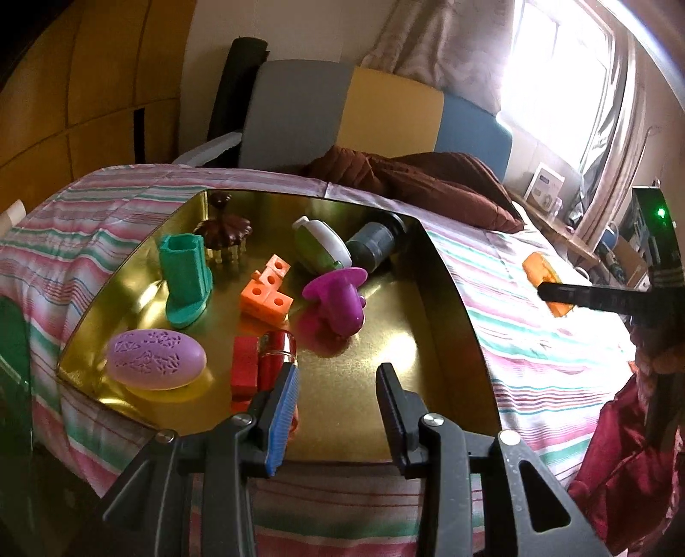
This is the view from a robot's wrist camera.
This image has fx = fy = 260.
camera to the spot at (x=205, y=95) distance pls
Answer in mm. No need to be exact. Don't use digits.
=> Nine hundred twenty-four millimetres.
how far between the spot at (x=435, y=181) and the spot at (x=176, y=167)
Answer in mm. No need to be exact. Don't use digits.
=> Five hundred eighty-three millimetres.
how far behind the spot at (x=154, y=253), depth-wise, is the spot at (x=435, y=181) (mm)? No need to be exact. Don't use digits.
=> Two hundred ninety-four millimetres.
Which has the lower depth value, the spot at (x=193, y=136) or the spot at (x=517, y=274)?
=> The spot at (x=517, y=274).
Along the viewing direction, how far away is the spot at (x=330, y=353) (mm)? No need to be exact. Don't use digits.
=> Two hundred nine millimetres.
